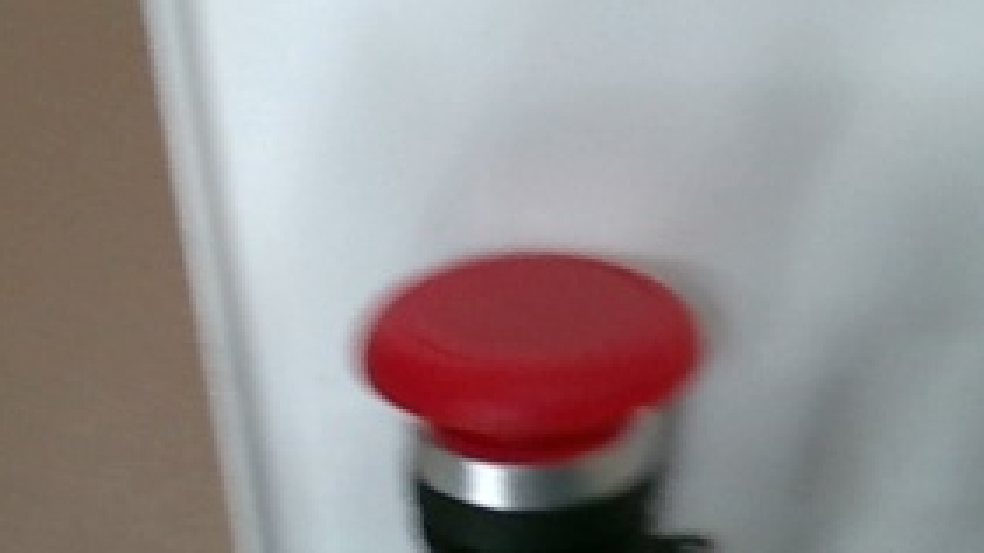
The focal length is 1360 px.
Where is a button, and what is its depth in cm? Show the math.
Position in the image: (534, 344)
Edge pixels: (358, 360), (702, 360)
Size in the image = 702 − 358 = 344 px
True size ≈ 4.2 cm
Depth = focal length × true size / size in the image = 1360 × 4.2 / 344 = 16.6 cm
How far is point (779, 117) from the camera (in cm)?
18.7
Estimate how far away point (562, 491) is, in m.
0.16
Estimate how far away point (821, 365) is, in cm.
19.8
